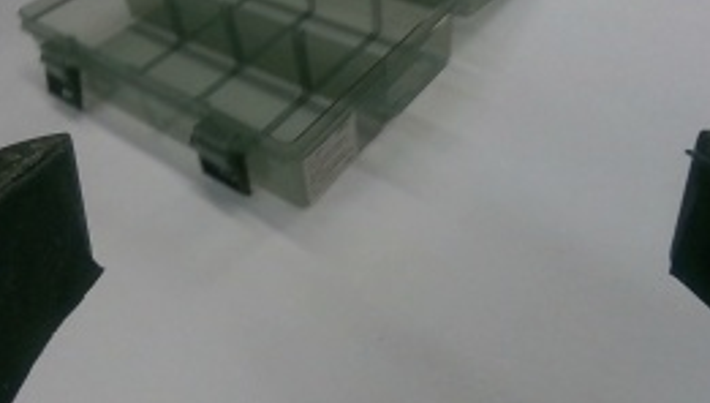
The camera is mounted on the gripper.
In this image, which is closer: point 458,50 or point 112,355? point 112,355
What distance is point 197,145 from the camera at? 252 mm
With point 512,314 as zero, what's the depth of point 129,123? 83 mm
